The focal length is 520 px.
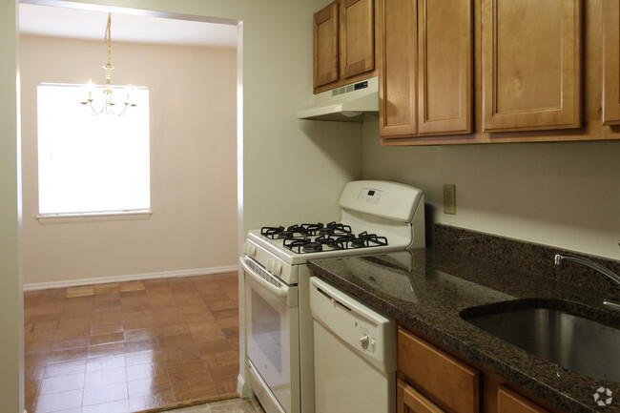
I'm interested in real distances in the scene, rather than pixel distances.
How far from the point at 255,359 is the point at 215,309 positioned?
6.11ft

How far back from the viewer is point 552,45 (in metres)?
1.35

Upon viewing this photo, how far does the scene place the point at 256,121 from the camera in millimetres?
2703

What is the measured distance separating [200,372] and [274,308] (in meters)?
1.08

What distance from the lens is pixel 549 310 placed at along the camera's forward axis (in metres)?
1.51

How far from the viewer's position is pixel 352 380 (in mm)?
1754

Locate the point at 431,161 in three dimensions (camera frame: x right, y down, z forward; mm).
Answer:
(559, -206, 2395)

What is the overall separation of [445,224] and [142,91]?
4.06 m

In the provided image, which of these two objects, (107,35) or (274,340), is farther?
(107,35)

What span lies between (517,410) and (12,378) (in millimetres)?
2170

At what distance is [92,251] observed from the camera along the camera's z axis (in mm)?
5254

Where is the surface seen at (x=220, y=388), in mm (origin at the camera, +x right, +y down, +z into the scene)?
(-498, 1017, 2906)

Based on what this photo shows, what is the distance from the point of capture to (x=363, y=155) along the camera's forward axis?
2957mm

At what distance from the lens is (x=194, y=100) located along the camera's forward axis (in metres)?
5.51

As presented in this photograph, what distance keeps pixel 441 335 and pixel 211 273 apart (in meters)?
4.67

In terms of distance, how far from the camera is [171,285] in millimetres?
5195

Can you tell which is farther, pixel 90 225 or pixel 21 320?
pixel 90 225

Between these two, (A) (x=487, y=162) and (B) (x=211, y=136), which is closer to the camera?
(A) (x=487, y=162)

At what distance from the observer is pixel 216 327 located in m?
3.96

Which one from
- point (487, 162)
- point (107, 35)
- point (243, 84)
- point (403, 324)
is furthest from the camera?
point (107, 35)

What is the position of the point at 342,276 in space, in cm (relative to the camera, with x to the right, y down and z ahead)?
(11, 24, 181)

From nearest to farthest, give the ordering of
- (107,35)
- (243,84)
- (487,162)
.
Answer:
1. (487,162)
2. (243,84)
3. (107,35)

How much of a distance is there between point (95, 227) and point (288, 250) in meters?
3.70
